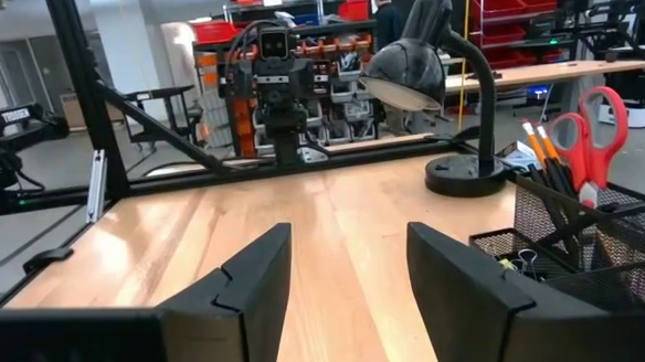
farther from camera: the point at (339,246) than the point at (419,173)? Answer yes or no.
no
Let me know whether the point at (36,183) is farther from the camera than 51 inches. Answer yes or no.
no
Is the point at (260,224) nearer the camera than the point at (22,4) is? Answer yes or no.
yes
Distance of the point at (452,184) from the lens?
The point at (452,184) has a depth from the camera of 22.1 inches.
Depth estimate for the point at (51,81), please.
From where the picture was taken, the point at (51,81) is about 186.7 inches away.
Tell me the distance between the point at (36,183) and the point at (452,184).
The direct distance between the point at (36,183) and the point at (452,184) works out to 33.8 inches.
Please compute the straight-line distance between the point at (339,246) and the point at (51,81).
A string stretched from the point at (339,246) to the point at (51,81) would measure 231.3 inches.
